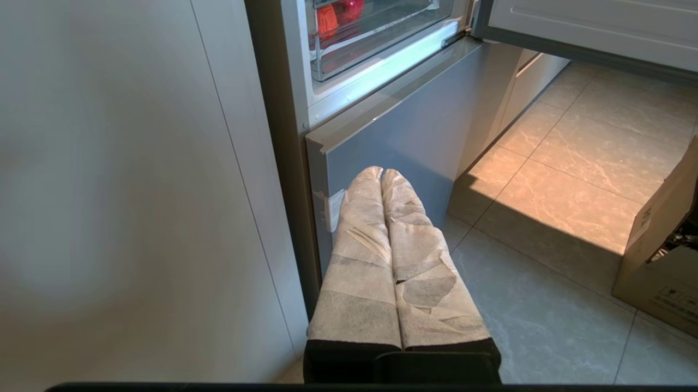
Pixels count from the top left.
> Can you tell how far the point at (428, 105) is from the camera?
About 30.4 inches
> Measure how far the point at (156, 314) and the point at (619, 228) are from each other.
About 67.5 inches
> Can you tell if the point at (89, 262) is closer to the camera than the point at (156, 314)?
Yes
> The point at (619, 228) or the point at (95, 195), which one's closer?
The point at (95, 195)
